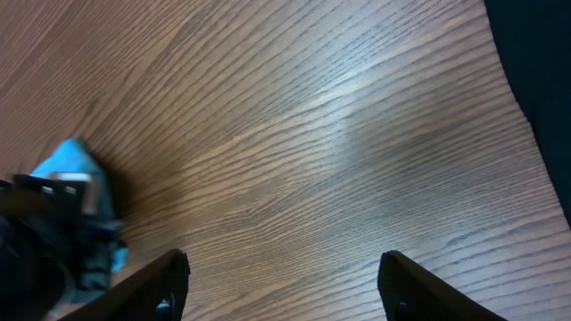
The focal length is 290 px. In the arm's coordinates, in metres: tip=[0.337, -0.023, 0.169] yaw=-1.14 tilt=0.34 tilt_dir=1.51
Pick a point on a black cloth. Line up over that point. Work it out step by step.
Black cloth: pixel (530, 22)
Where the gripper would land: (344, 148)
Gap right in the image ≈ 0.118 m
Gap up in the image ≈ 0.097 m
Image right, in the arm's axes = (cos(yaw), sin(yaw)) = (cos(-1.14), sin(-1.14)) = (0.418, -0.909)
Image up, in the arm's axes = (-sin(yaw), cos(yaw)) = (0.909, 0.418)
Move = gap right × image right + gap up × image up = 0.118 × (0.418, -0.909) + 0.097 × (0.909, 0.418) = (0.137, -0.067) m
Goal = tip + move = (0.337, -0.023) + (0.137, -0.067) = (0.474, -0.090) m
Distance to move = √(0.137² + (-0.067)²) = 0.153 m
Lined up to begin with (within 0.02 m)? 0.153 ≥ 0.02, so no
